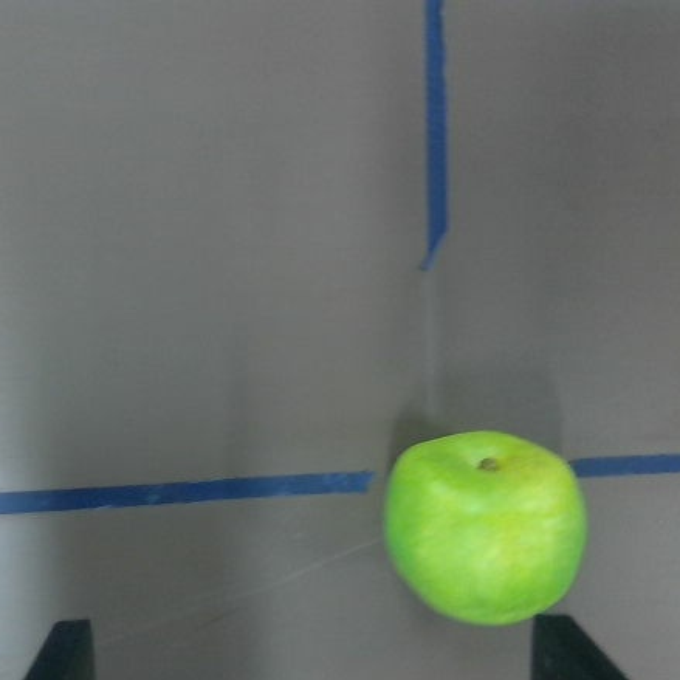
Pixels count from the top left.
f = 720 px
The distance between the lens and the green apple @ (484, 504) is 27.8 cm.
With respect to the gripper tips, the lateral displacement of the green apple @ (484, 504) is 7.6 cm right.
